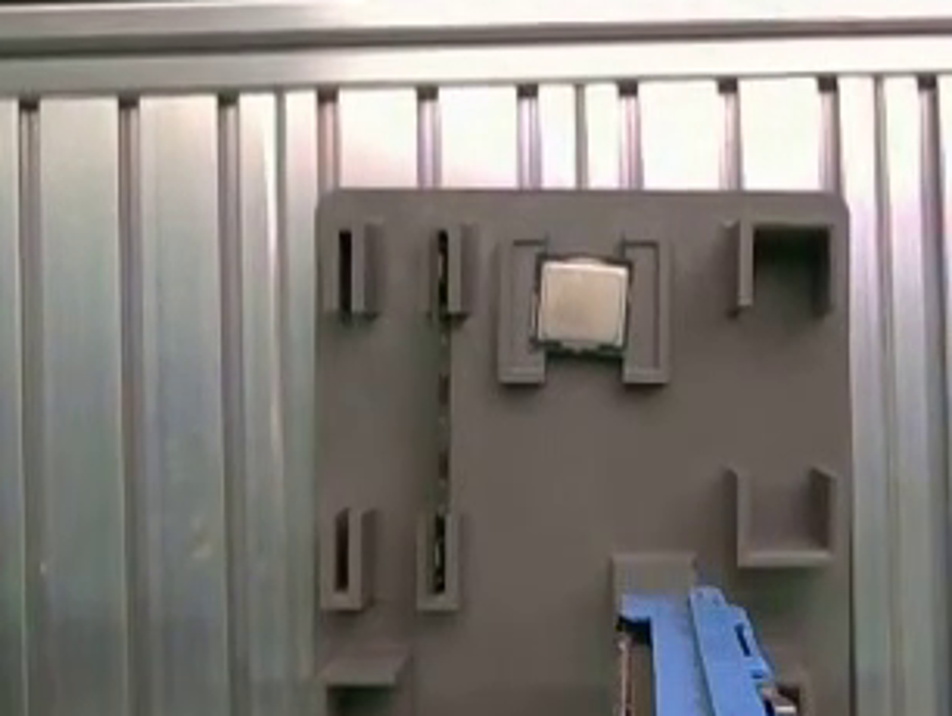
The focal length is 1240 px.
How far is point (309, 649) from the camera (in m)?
0.480
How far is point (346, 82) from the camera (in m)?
0.484
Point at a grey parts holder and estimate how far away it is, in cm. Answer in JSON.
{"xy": [586, 393], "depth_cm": 47.3}
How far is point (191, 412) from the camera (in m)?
0.482
